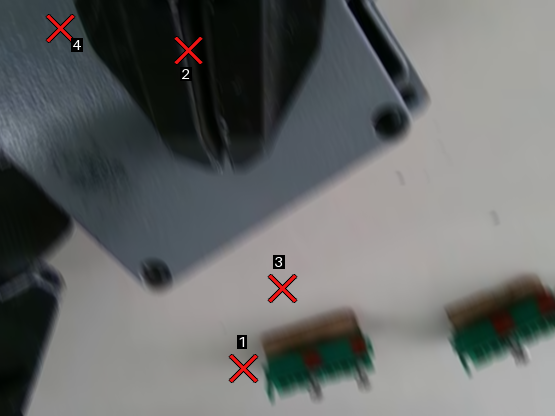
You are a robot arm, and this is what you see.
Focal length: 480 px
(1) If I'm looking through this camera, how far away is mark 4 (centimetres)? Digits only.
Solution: 9.0
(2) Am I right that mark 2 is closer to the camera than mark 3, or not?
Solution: Yes.
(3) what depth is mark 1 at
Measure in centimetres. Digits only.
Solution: 22.5
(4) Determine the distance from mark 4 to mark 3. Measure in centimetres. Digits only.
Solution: 13.9
